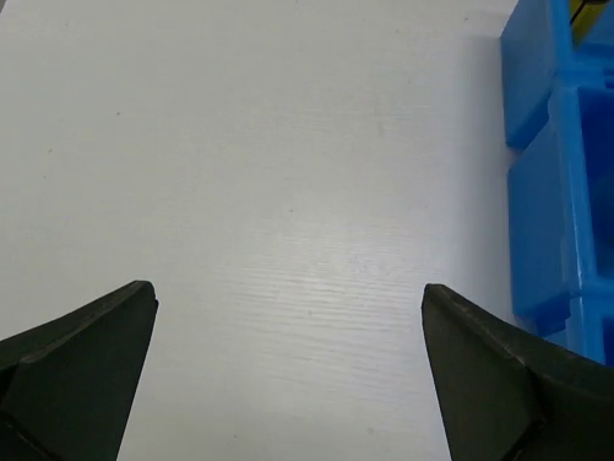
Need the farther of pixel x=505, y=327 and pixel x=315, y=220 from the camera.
pixel x=315, y=220
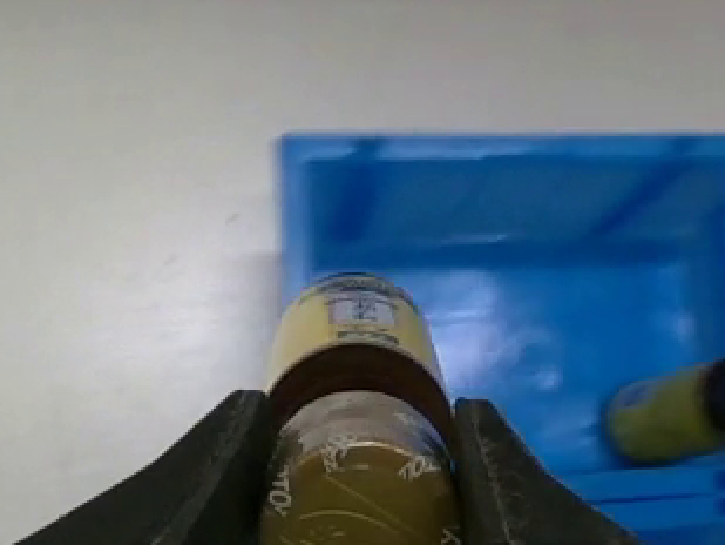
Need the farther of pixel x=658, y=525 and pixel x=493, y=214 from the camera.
pixel x=493, y=214
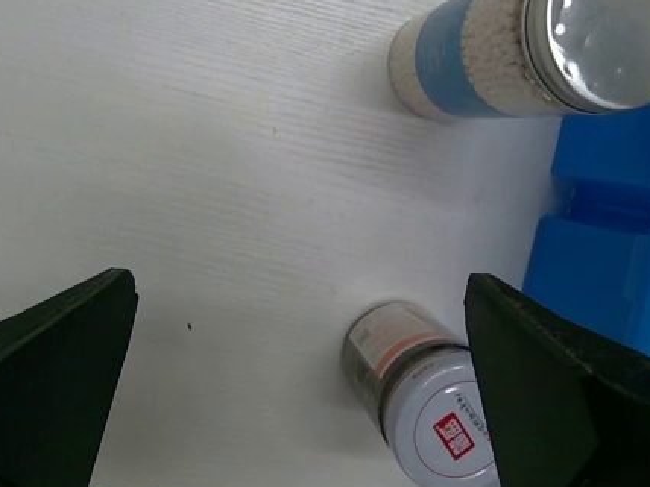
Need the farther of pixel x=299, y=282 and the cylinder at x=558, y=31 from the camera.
pixel x=299, y=282
